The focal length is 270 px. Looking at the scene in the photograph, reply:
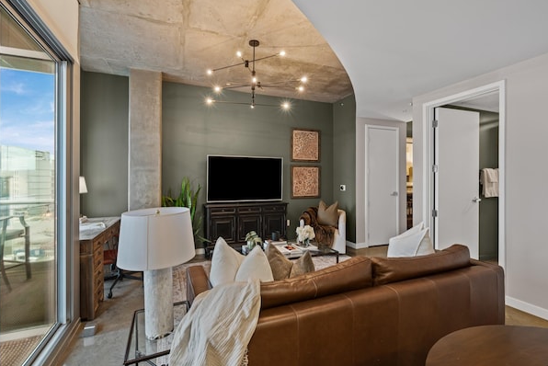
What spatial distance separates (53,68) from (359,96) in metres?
3.52

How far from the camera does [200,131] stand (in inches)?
187

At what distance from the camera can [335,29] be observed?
7.66 feet

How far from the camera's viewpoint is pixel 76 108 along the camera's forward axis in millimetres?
2338

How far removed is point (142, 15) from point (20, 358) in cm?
299

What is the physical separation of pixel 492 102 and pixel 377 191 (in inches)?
86.4

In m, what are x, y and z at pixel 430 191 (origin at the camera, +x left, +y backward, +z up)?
(-2.06, -3.57, -0.11)

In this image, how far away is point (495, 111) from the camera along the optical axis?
13.6 ft

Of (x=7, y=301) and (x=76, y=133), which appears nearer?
(x=7, y=301)

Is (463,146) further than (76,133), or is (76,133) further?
(463,146)

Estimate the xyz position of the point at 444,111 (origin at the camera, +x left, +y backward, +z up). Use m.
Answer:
(-2.23, -3.53, 0.93)

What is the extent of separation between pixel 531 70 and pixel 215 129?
4.18 meters

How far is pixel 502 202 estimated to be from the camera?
2801mm

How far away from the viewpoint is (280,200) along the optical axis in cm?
522

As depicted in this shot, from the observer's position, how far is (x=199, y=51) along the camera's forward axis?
11.3 feet

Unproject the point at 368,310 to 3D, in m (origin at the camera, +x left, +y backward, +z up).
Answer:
(-0.48, -1.38, -0.65)

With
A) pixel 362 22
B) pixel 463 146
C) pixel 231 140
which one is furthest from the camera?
pixel 231 140

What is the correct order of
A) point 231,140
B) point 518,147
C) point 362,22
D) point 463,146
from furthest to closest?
point 231,140 > point 463,146 > point 518,147 > point 362,22

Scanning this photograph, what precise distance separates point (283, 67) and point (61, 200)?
10.5 feet

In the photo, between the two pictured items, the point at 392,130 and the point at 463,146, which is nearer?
the point at 463,146

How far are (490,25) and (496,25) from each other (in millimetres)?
39

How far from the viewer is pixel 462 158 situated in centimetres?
364

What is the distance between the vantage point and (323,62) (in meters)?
3.79
